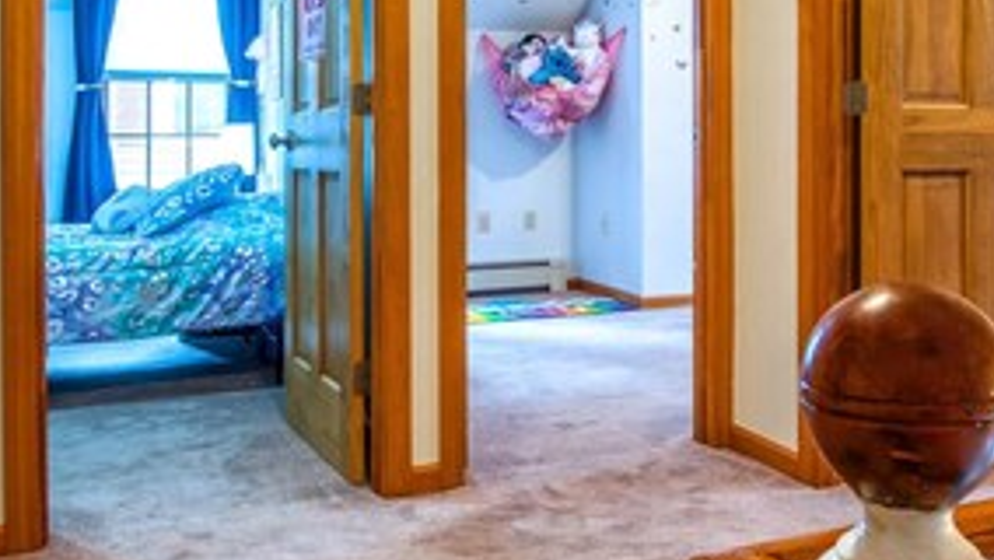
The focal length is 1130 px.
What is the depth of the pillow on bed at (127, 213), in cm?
462.5
